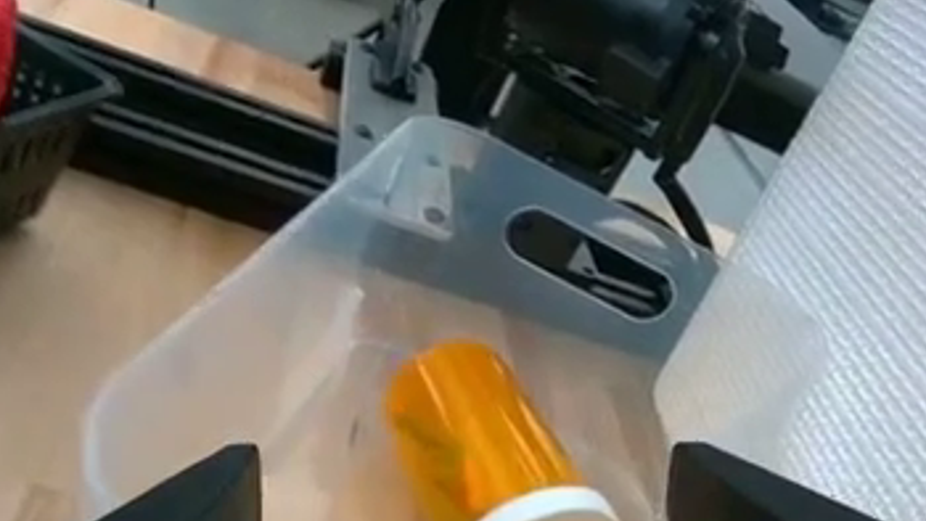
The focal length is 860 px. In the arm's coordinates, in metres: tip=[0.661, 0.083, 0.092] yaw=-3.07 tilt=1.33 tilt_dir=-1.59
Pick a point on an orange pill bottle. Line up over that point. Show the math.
Orange pill bottle: pixel (498, 485)
Where the gripper would land: below the picture
Offset right in the picture ≈ 0.040 m
Offset up in the picture ≈ 0.070 m
Picture right, in the arm's axes = (cos(yaw), sin(yaw)) = (cos(-3.07), sin(-3.07)) = (-0.997, -0.072)
Picture up, in the arm's axes = (-sin(yaw), cos(yaw)) = (0.072, -0.997)
Move = offset right × picture right + offset up × picture up = 0.040 × (-0.997, -0.072) + 0.070 × (0.072, -0.997) = (-0.035, -0.073) m
New position = tip + move = (0.661, 0.083) + (-0.035, -0.073) = (0.626, 0.010) m
Length of the move = √((-0.035)² + (-0.073)²) = 0.081 m
Lined up already (within 0.02 m)? 0.081 ≥ 0.02, so no
